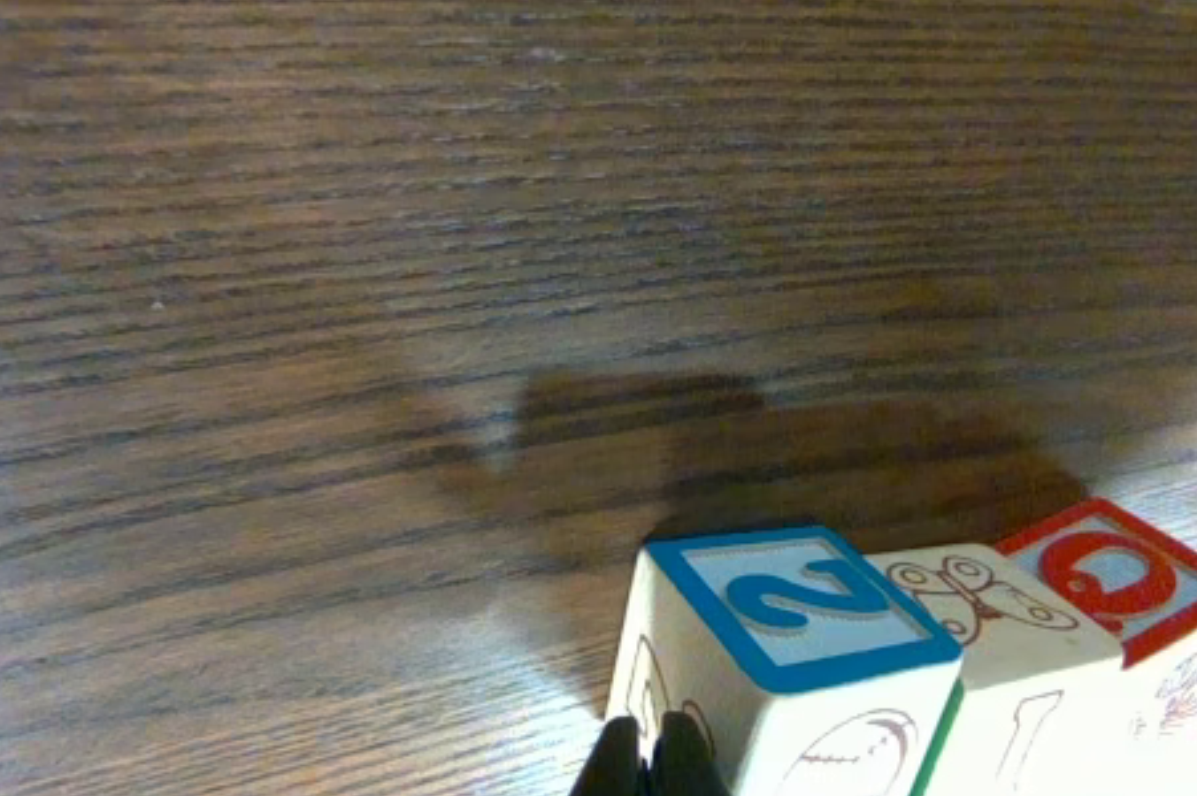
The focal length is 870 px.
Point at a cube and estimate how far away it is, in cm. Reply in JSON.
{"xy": [776, 643], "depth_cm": 9.5}
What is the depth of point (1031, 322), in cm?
12.3
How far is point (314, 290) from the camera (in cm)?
8.0
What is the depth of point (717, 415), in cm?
10.6
